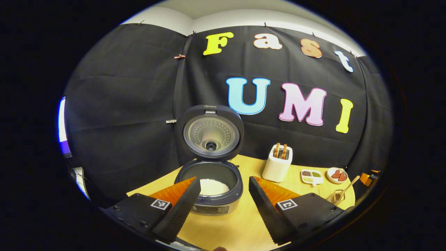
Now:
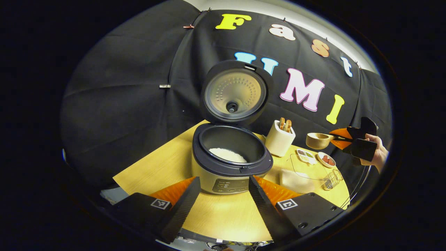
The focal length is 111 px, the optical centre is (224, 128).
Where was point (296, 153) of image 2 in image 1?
[300, 175]
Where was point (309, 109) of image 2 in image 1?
[313, 124]
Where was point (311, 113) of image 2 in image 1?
[317, 128]
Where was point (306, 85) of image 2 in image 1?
[305, 98]
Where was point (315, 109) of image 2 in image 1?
[320, 123]
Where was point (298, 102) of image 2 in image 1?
[300, 120]
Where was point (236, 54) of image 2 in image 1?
[227, 81]
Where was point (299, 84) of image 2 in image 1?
[297, 99]
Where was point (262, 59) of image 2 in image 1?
[254, 80]
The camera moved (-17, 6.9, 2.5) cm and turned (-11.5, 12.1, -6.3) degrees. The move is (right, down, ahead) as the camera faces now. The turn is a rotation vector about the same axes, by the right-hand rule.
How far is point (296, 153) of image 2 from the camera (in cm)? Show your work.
Match in image 1: (300, 175)
Lens distortion: too large to triangulate
Depth by eye ≈ 62.7 cm
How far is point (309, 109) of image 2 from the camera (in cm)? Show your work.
Match in image 1: (313, 124)
Lens distortion: too large to triangulate
Depth by eye ≈ 67.7 cm
